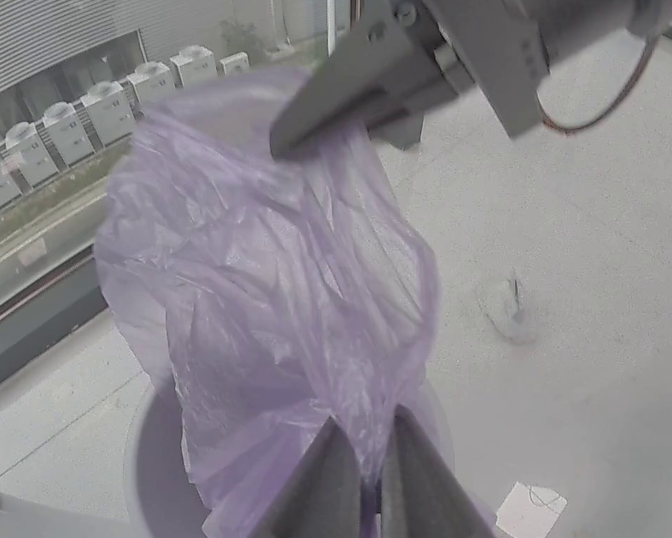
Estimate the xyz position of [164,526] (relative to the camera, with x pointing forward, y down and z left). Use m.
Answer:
(0.221, 0.182, 0.120)

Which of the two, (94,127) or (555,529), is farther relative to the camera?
(94,127)

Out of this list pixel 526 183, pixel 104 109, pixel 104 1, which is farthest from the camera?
pixel 526 183

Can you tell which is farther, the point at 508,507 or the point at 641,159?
the point at 641,159

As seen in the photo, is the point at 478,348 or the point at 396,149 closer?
the point at 478,348

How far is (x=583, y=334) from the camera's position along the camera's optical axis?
51.9 centimetres

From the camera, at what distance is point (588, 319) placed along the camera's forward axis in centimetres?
53.3

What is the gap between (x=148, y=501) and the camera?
0.223 metres

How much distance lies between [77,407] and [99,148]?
0.382 meters

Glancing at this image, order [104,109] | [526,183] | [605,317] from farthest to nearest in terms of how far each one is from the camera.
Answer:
1. [526,183]
2. [605,317]
3. [104,109]

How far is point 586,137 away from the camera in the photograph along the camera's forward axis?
0.827 m

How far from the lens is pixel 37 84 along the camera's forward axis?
357mm

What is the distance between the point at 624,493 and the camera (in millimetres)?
379

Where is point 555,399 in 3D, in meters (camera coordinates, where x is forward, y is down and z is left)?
(0.467, 0.194, -0.308)

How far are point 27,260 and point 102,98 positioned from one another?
0.283 m

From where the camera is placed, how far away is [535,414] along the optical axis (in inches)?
18.02

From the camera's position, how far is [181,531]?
0.232 metres

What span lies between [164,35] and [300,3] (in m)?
0.250

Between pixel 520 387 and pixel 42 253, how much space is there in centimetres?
75.4

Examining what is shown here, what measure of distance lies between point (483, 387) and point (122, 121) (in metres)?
0.647

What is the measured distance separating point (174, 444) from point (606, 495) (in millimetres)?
523

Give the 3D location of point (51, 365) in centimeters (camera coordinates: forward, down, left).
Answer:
(50.4, 16.5, 45.1)

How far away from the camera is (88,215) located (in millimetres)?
529
